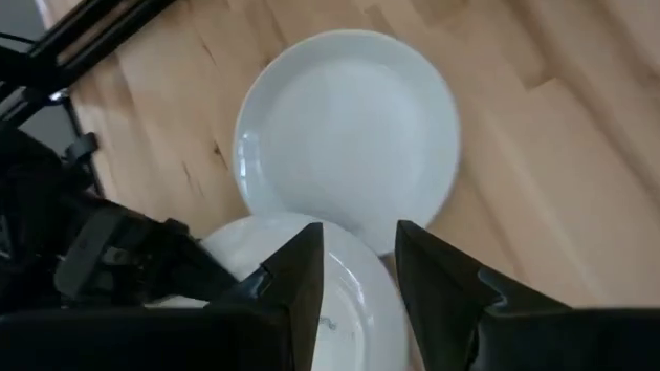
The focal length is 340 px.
> Estimate the true distance between pixel (536, 116) and pixel (393, 180).
Around 13.8 cm
> Camera distance of pixel (206, 253)?
Around 27.3 cm
> Can you tell me which is farther away, pixel (461, 308) or pixel (276, 225)?
Pixel (276, 225)
> How far into the scene is pixel (554, 69), counting from the camera?
Around 30.0 cm
> Tell which is farther away: pixel (393, 180) or pixel (440, 315).
Pixel (393, 180)
> Distance of pixel (536, 116) from the lens?
Around 30.2 cm
> What is the distance between pixel (461, 308) and pixel (554, 69), measured point to point?
Around 31.8 cm
